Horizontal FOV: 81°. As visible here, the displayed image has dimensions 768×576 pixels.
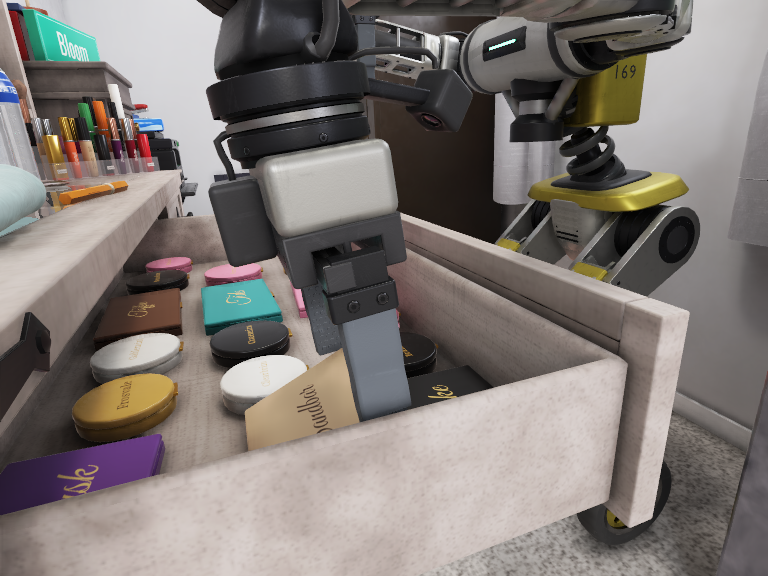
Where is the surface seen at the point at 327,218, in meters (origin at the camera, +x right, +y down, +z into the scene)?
(-0.021, -0.025, 0.163)

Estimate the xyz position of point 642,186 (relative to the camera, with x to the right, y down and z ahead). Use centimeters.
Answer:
(45.1, -17.7, 78.2)

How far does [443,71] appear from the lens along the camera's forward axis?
0.228m

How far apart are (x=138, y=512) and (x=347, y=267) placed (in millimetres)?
102

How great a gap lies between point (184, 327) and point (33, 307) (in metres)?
0.323

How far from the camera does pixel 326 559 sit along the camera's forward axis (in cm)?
17.4

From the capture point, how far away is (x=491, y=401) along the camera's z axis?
18.1 centimetres

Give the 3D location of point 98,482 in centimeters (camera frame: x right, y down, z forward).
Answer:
(-14.8, 10.1, 23.2)

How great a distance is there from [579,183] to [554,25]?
57.6 cm

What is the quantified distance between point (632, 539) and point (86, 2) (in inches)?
103.98

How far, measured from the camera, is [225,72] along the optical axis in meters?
0.179

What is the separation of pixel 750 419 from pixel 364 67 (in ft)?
4.617

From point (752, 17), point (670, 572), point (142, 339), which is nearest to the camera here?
point (142, 339)

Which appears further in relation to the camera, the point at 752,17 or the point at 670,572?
the point at 752,17

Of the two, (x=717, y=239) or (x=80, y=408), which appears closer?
(x=80, y=408)

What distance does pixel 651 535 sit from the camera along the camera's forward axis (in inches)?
36.83

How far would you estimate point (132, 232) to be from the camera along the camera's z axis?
0.341 meters

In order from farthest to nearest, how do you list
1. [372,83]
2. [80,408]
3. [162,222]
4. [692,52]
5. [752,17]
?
[692,52] > [752,17] > [162,222] > [80,408] > [372,83]

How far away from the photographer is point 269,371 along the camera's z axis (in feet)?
1.085

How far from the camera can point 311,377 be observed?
285 mm

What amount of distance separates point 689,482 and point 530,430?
117.1 centimetres

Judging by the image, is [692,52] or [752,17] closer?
[752,17]

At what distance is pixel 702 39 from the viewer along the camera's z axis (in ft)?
3.652
